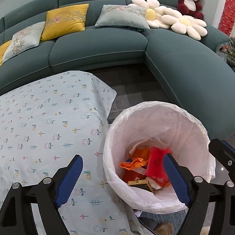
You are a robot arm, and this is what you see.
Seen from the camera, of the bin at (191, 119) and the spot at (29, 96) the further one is the spot at (29, 96).
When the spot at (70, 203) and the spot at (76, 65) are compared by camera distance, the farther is the spot at (76, 65).
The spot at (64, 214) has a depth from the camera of 16.6 cm.
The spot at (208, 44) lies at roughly 80.6 cm from the camera.
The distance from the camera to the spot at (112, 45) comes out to 71.1 cm.
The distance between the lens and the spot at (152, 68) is 78.0 cm.
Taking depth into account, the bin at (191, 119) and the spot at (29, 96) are 50.2 cm apart.
